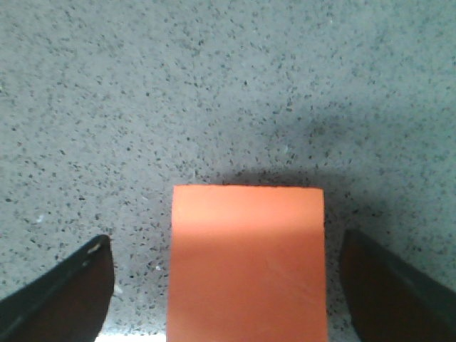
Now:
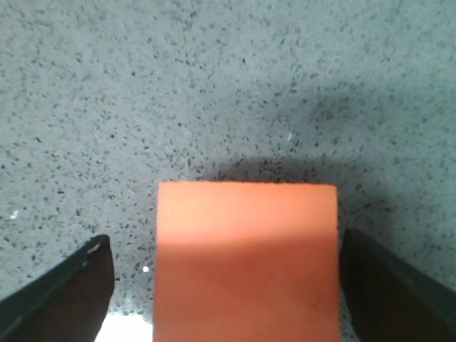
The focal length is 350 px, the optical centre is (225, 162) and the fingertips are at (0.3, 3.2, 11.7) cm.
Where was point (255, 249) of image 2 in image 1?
[254, 241]
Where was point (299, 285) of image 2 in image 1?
[292, 272]
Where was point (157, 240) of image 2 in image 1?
[172, 236]
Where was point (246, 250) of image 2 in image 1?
[247, 242]
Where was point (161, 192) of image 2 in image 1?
[175, 193]
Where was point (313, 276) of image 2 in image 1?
[303, 264]
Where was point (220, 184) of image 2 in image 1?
[225, 188]
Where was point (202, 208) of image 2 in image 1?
[210, 207]
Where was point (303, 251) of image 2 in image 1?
[295, 242]
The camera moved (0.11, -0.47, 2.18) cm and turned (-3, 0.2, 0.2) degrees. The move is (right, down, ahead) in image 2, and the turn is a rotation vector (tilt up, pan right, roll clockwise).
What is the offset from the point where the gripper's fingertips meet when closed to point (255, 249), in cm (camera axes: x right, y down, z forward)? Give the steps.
In image 1: (254, 241)
Lens distortion: small
Corrected for the turn = (254, 241) rotated by (3, -0.2, -0.2) degrees = (253, 222)
Shift in y = 222 - 249 = -27 px
Pixels from centre = 222 - 162 = 60 px
Depth = (focal length · move down - pixels from centre · move ahead) / shift = (350 · (-0.47) - 60 · 2.18) / (-27) = (-164.5 - 130.8) / (-27) = -295.3 / (-27) = 10.9 cm
Right of the camera = (x - centre x) · depth / focal length = (255 - 225) · 10.9 / 350 = 0.9 cm
Down from the camera = (y - centre y) · depth / focal length = (249 - 162) · 10.9 / 350 = 2.7 cm
From the fingertips = (right, down, depth) - fingertips = (0.9, 2.7, 10.9) - (0.3, 3.2, 11.7) = (0.6, -0.5, -0.8) cm
Between the fingers? yes
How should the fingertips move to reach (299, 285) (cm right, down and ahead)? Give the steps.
In image 1: (292, 272)
Lens distortion: small
Corrected for the turn = (292, 272) rotated by (3, -0.2, -0.2) degrees = (290, 252)
Shift in y = 252 - 285 = -33 px
Pixels from centre = 252 - 162 = 90 px
Depth = (focal length · move down - pixels from centre · move ahead) / shift = (350 · (-0.47) - 90 · 2.18) / (-33) = (-164.5 - 196.2) / (-33) = -360.7 / (-33) = 10.9 cm
Right of the camera = (x - centre x) · depth / focal length = (299 - 225) · 10.9 / 350 = 2.3 cm
Down from the camera = (y - centre y) · depth / focal length = (285 - 162) · 10.9 / 350 = 3.8 cm
From the fingertips = (right, down, depth) - fingertips = (2.3, 3.8, 10.9) - (0.3, 3.2, 11.7) = (2.0, 0.6, -0.8) cm
Between the fingers? yes
